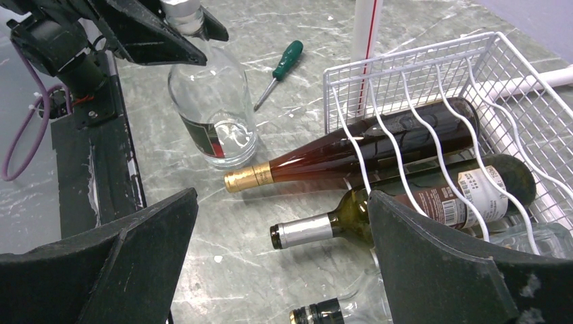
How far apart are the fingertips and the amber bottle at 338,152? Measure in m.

roughly 0.225 m

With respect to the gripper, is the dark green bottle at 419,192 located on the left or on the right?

right

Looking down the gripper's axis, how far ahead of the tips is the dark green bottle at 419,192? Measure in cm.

roughly 9.2 cm

